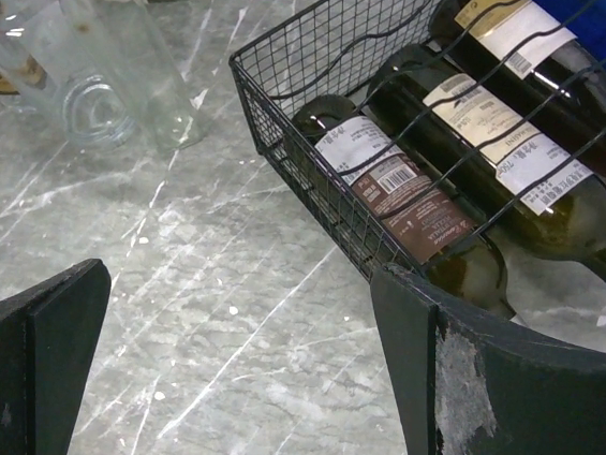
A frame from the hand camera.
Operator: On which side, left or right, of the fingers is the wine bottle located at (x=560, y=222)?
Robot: right
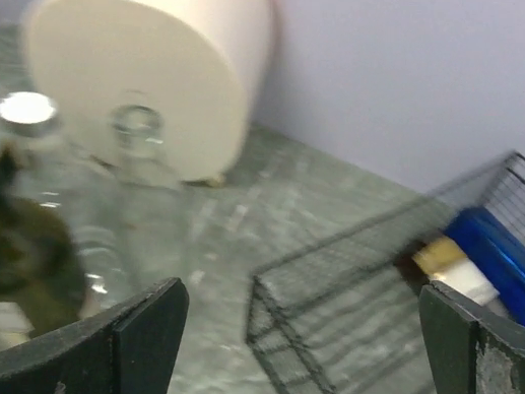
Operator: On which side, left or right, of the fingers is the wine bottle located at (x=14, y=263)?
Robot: left
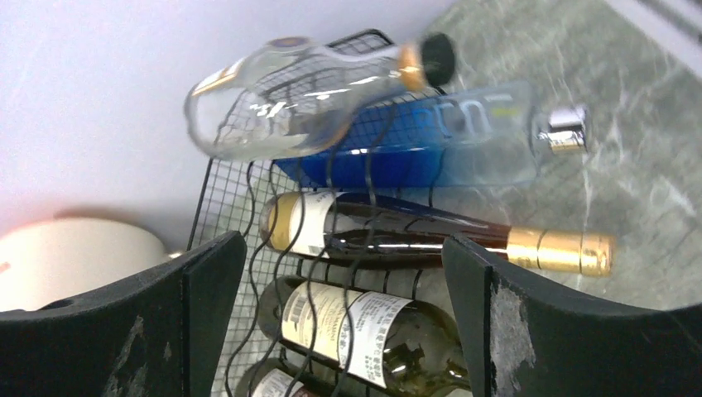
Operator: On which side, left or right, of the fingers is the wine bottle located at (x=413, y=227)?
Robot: right
